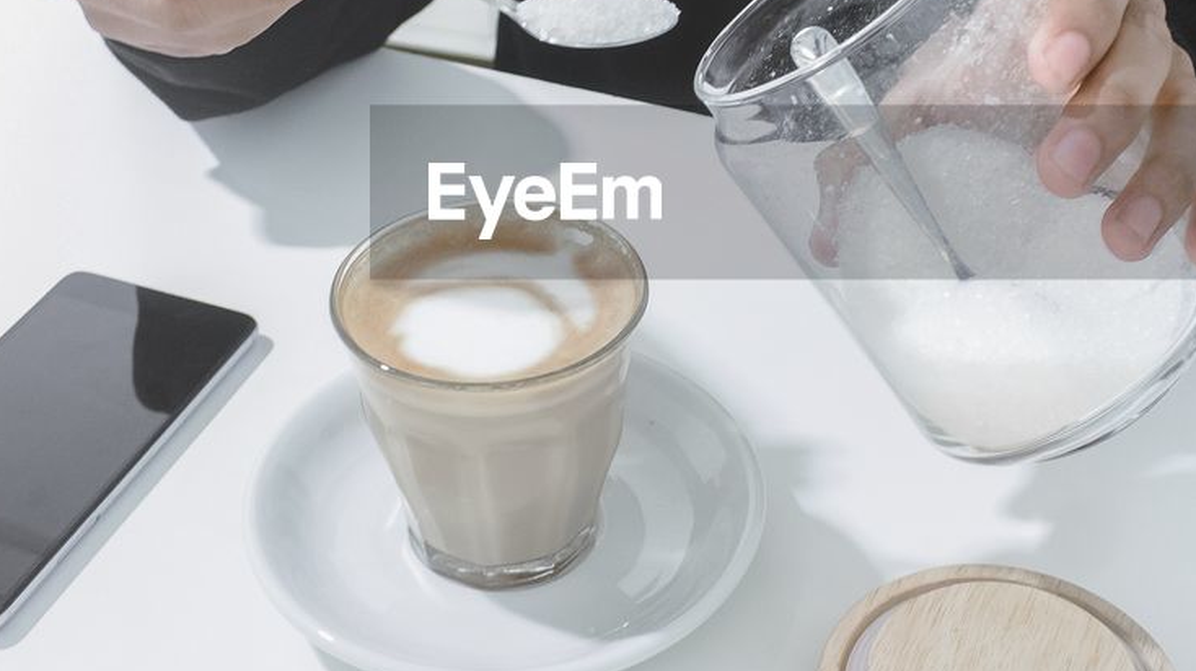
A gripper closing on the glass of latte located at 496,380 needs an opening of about 7 centimeters.
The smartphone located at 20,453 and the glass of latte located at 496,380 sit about 16 centimeters from each other.
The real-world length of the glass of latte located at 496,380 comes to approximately 10 centimeters.
